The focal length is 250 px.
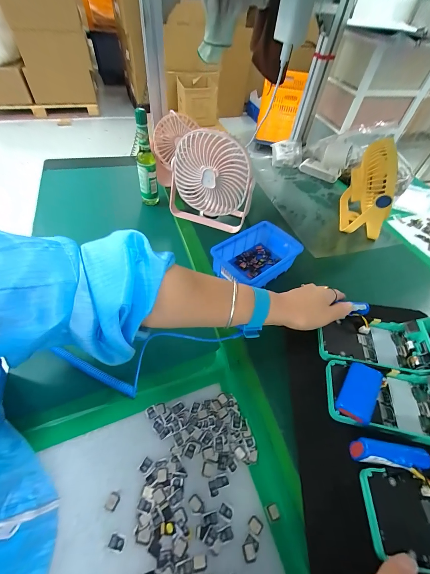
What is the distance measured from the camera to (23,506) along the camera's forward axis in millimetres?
188

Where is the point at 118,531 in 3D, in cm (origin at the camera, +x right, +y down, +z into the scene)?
(-9.6, 24.2, 24.6)

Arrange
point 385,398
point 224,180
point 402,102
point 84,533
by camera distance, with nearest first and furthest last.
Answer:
point 84,533 → point 385,398 → point 224,180 → point 402,102

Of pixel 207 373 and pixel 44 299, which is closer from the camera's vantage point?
pixel 44 299

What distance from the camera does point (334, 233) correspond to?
1.866 ft

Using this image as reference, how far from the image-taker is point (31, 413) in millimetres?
304

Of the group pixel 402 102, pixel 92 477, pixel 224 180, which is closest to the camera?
pixel 92 477

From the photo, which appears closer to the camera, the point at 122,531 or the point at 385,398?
the point at 122,531

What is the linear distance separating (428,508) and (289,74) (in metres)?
2.110

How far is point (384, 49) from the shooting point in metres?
0.529

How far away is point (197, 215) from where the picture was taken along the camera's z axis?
1.806ft

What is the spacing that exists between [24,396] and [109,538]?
189 millimetres

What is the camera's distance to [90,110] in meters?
2.024

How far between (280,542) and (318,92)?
0.962 m

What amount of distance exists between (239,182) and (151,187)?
203 mm

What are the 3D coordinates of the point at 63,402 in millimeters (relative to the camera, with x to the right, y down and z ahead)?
(-192, 147, 316)

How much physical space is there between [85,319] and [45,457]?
184 mm

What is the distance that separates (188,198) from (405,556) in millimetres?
563

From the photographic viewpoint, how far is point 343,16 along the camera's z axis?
22.37 inches

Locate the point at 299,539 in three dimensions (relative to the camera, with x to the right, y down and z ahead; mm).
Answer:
(85, 254, 250)

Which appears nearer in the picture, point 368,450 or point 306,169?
point 368,450

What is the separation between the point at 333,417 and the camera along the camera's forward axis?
0.979 feet

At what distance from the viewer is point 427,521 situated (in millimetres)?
244
